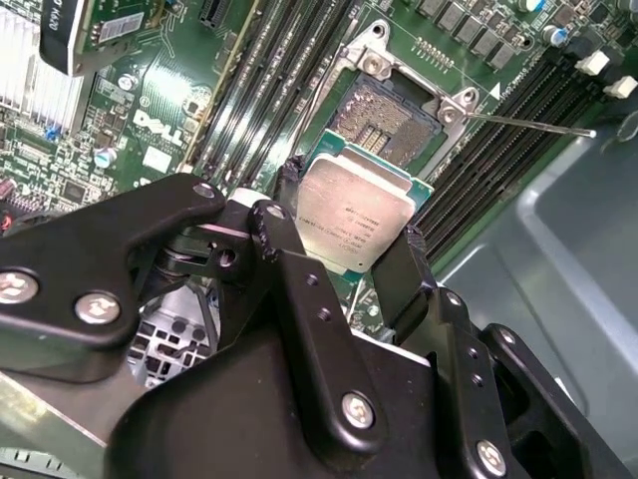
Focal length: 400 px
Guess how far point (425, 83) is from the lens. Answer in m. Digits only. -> 0.186
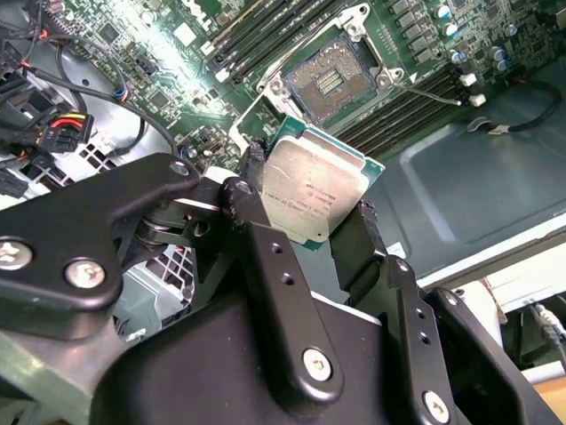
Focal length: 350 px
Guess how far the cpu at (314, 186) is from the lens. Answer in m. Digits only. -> 0.145
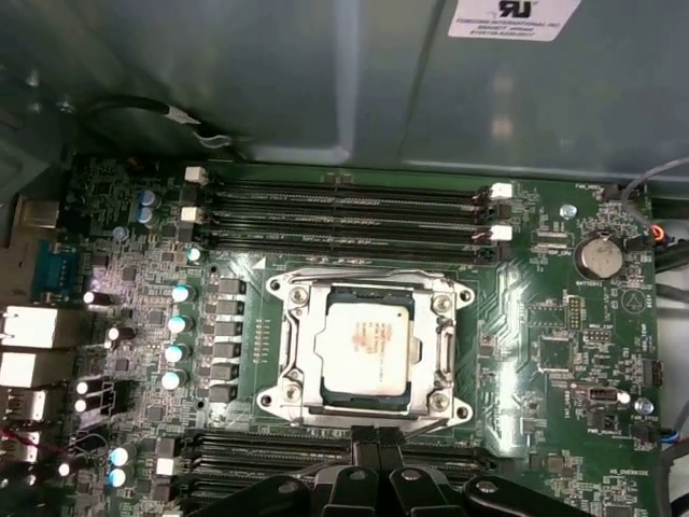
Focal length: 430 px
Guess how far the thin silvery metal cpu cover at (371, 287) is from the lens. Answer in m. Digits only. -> 0.207
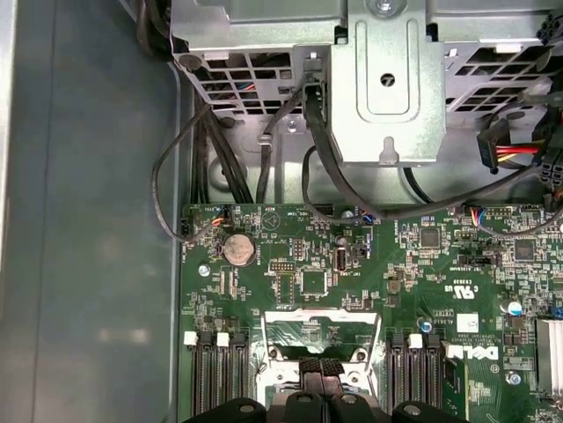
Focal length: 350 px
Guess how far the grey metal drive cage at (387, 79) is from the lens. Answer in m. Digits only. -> 0.150
